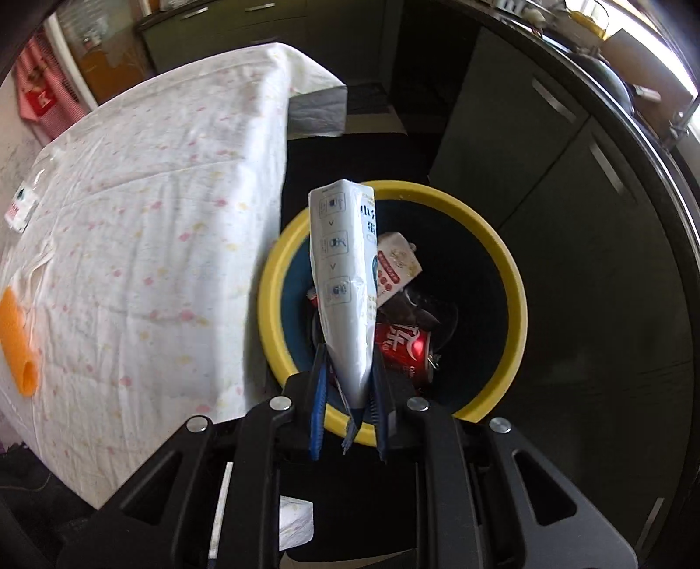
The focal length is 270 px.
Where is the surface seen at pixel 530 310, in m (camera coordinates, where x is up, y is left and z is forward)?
(-0.057, -0.433, 0.525)

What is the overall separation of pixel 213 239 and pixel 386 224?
171 mm

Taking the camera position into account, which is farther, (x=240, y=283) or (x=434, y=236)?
(x=434, y=236)

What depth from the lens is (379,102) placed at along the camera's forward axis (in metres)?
1.242

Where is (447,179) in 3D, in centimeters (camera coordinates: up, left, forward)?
(37.4, -35.0, 83.7)

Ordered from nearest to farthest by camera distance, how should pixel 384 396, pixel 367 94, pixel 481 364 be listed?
1. pixel 384 396
2. pixel 481 364
3. pixel 367 94

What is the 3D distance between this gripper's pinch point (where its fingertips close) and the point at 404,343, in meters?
0.127

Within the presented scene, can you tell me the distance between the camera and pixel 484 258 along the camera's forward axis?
0.241 m

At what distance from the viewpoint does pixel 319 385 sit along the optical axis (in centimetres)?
9.1

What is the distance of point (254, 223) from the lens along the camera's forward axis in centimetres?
19.5

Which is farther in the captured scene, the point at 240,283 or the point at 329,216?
the point at 240,283

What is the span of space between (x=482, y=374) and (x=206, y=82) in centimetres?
46.7

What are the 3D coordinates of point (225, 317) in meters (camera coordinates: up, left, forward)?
(-0.019, 0.078, 0.159)

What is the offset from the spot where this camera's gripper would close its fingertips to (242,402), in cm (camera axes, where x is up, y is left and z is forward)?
(-4.9, 7.9, 4.7)

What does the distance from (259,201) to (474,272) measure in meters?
0.217

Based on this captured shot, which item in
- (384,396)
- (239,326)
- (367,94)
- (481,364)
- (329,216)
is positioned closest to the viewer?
(384,396)

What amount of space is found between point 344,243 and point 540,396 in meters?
0.665

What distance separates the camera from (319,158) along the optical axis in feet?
3.573

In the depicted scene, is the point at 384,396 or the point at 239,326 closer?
the point at 384,396

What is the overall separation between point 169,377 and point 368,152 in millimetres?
1194

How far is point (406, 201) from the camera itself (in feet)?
0.813

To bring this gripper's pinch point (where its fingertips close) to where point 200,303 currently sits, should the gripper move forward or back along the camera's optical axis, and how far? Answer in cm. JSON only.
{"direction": "forward", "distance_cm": 2.3}

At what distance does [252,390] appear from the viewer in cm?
19.8

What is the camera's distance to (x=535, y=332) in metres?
0.509

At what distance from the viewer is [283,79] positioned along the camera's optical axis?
252 mm

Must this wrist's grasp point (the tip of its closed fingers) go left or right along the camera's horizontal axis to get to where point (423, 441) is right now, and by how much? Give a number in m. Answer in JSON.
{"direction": "right", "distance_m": 0.020}
